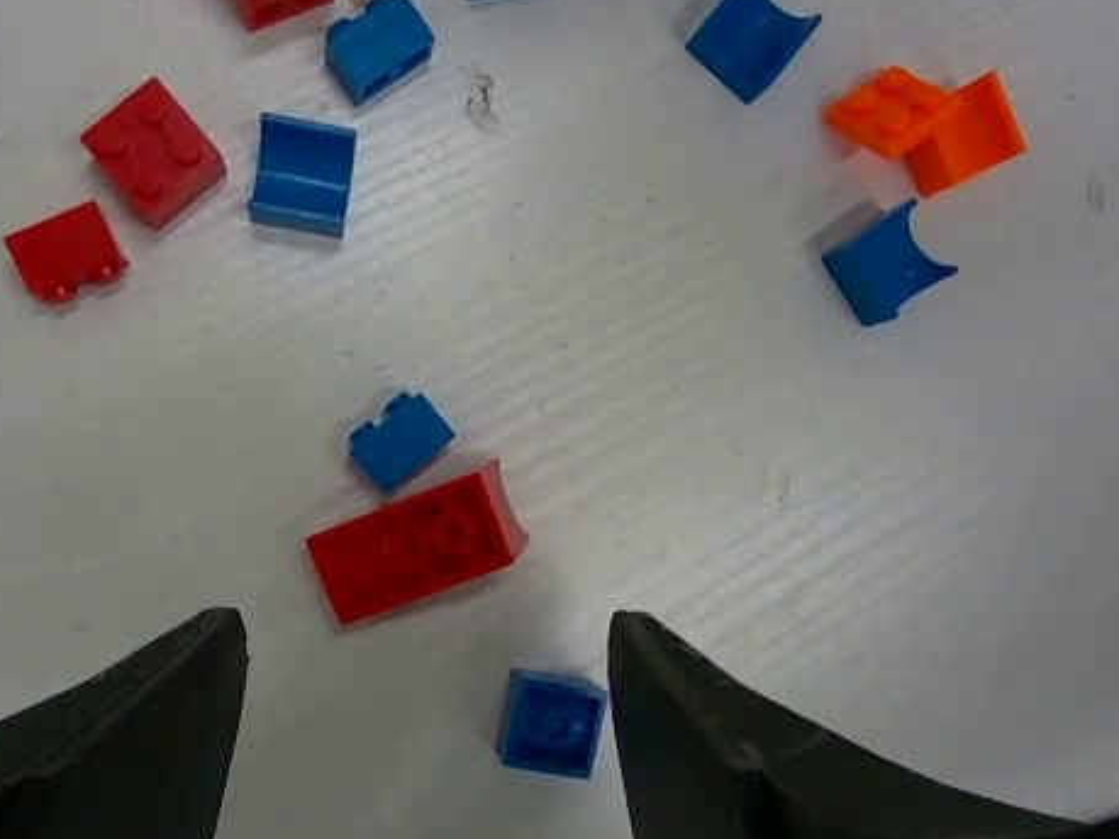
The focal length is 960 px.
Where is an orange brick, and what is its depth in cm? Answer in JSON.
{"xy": [895, 110], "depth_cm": 16.6}
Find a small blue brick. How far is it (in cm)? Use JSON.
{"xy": [554, 715], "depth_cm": 16.5}
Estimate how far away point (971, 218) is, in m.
0.178
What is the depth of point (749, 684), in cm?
17.8
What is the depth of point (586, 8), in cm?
16.6
